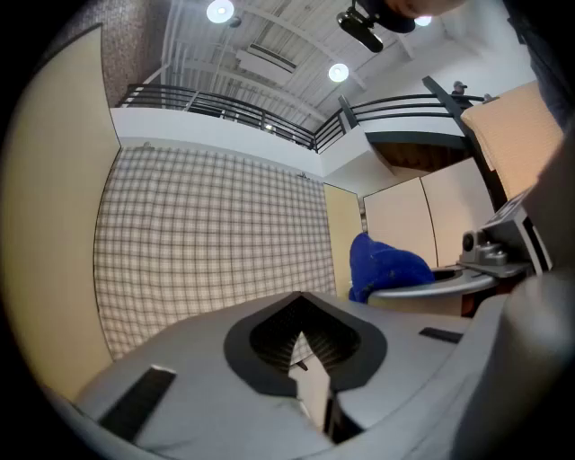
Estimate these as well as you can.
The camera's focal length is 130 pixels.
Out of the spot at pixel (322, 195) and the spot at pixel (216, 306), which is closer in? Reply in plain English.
In the comparison between the spot at pixel (322, 195) and the spot at pixel (216, 306), the closer to the camera is the spot at pixel (216, 306).

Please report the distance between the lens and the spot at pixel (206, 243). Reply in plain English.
In camera coordinates, the spot at pixel (206, 243) has a depth of 0.723 metres.

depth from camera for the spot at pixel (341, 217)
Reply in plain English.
From the lens, the spot at pixel (341, 217) is about 1.533 metres away.

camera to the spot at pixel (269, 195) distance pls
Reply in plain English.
The z-distance from the camera to the spot at pixel (269, 195) is 1.016 metres.

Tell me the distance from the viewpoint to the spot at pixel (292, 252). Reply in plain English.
The distance from the camera to the spot at pixel (292, 252) comes out to 1.089 metres.

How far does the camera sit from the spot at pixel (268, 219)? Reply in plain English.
The distance between the lens and the spot at pixel (268, 219) is 0.990 metres.

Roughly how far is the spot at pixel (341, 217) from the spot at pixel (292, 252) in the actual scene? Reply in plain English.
The vector from the spot at pixel (341, 217) to the spot at pixel (292, 252) has a length of 0.794 metres.

